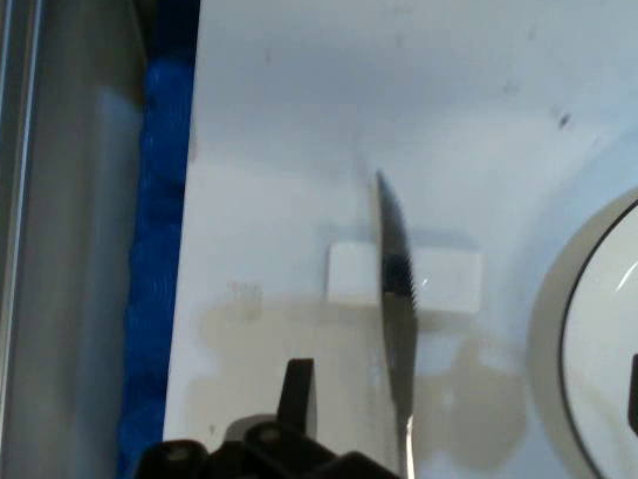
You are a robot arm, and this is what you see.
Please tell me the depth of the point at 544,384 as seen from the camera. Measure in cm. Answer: Roughly 33.6 cm
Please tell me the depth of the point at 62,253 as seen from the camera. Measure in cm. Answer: Roughly 56.2 cm
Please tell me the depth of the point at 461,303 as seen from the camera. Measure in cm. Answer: Roughly 32.8 cm
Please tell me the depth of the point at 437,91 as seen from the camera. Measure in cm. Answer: Roughly 35.2 cm
